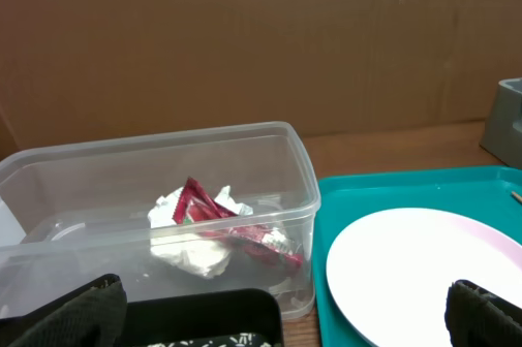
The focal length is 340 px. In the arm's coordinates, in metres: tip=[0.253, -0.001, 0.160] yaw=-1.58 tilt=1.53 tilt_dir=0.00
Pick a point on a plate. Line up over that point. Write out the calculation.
Plate: at (406, 250)
Where the gripper would land: below the image
Error right in the image ≈ 0.111 m
Error up in the image ≈ 0.191 m
Image right, in the arm's axes = (cos(yaw), sin(yaw)) = (cos(-1.58), sin(-1.58)) = (-0.009, -1.000)
Image up, in the arm's axes = (-sin(yaw), cos(yaw)) = (1.000, -0.009)
Move = error right * image right + error up * image up = 0.111 * (-0.009, -1.000) + 0.191 * (1.000, -0.009) = (0.190, -0.113) m
Target = tip + move = (0.253, -0.001) + (0.190, -0.113) = (0.443, -0.114) m
Length of the move = sqrt(0.190^2 + (-0.113)^2) = 0.221 m
Lined up to begin with (within 0.02 m)? 0.221 >= 0.02, so no
